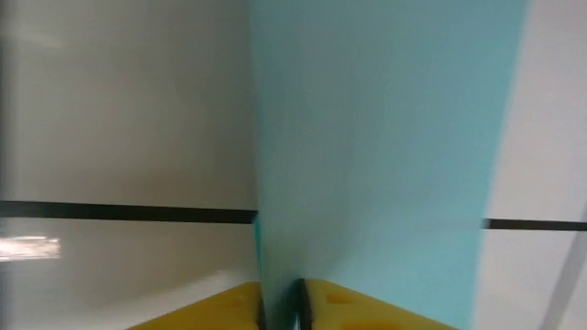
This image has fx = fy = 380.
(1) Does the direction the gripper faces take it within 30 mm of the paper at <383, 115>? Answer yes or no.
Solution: no
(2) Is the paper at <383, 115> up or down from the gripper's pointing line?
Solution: up
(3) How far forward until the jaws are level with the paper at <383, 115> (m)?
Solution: approximately 0.032 m
